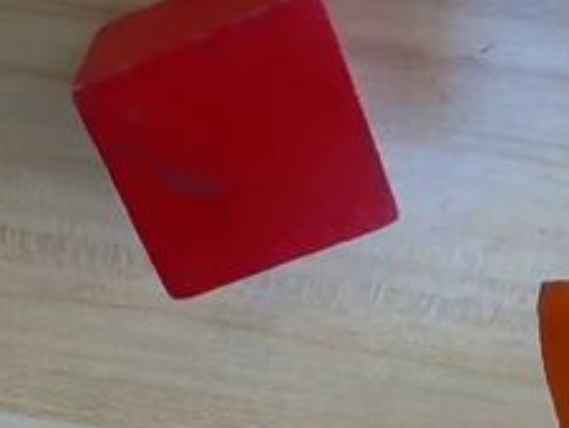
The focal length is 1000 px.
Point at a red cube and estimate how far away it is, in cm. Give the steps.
Location: (220, 107)
Endpoints: (110, 169), (351, 81)
Size in pixels = √((351 − 110)² + (169 − 81)²) = 257 px
Physical size ≈ 3.9 cm
Depth = focal length × physical size / size in pixels = 1000 × 3.9 / 257 = 15.2 cm
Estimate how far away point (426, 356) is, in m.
0.215
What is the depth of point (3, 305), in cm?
21.4
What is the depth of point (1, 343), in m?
0.218
